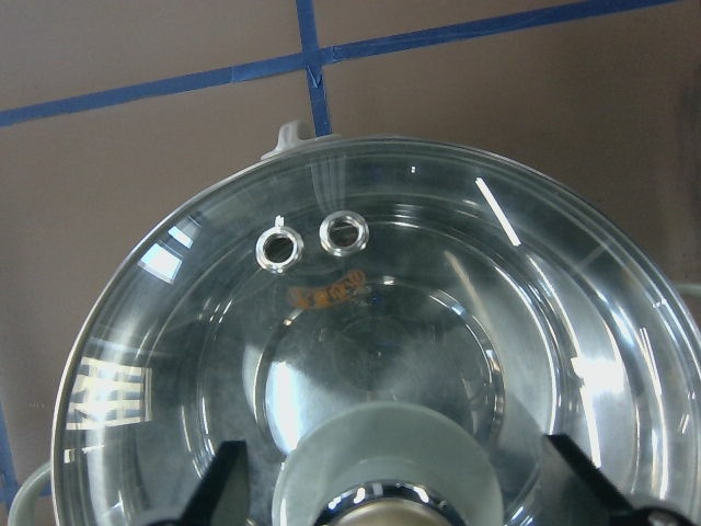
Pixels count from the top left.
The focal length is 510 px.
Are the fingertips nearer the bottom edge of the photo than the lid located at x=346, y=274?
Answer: yes
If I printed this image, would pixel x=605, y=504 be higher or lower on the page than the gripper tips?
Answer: lower
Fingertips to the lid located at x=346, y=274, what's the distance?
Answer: 4.5 inches
